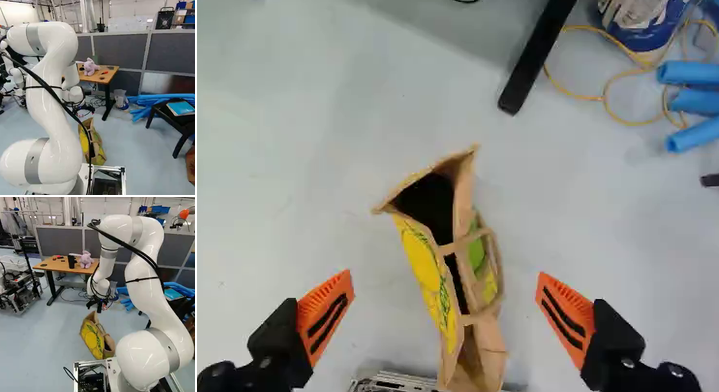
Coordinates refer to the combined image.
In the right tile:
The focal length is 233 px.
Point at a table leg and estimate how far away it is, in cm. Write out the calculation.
Location: (542, 49)
Edge pixels: (527, 40), (549, 52)
Size in the image = √((549 − 527)² + (52 − 40)²) = 25 px
True size ≈ 6.7 cm
Depth = focal length × true size / size in the image = 233 × 6.7 / 25 = 62.4 cm
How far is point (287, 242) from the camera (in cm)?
68.6
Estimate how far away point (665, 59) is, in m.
0.65
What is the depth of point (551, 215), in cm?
68.5
